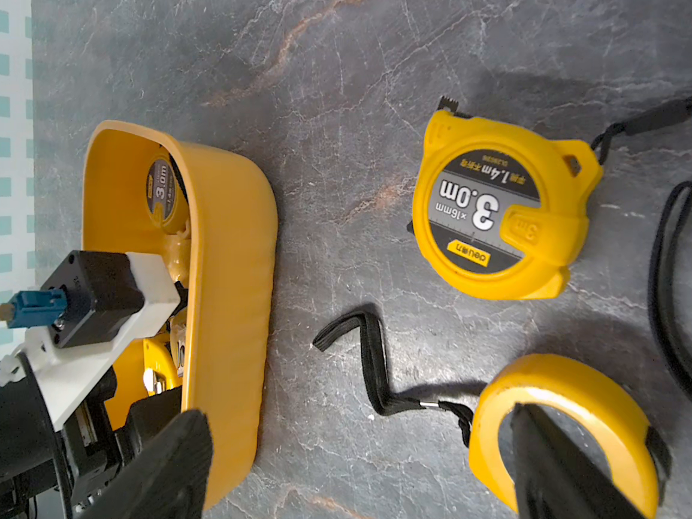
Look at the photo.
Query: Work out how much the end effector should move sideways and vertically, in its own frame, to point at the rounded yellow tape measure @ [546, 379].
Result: 2.5 in to the right / 0.8 in down
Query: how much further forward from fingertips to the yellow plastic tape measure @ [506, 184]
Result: approx. 2.5 in
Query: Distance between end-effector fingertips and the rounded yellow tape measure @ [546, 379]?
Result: approx. 3.0 in
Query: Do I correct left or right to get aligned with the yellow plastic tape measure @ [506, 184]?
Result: right
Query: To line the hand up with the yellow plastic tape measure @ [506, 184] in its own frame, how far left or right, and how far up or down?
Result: 2.0 in to the right / 1.3 in up
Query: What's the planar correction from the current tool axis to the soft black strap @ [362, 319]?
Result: 0.1 in to the right / 2.2 in down
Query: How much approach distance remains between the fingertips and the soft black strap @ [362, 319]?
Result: approx. 4.1 in
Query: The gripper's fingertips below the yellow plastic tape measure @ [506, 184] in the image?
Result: yes
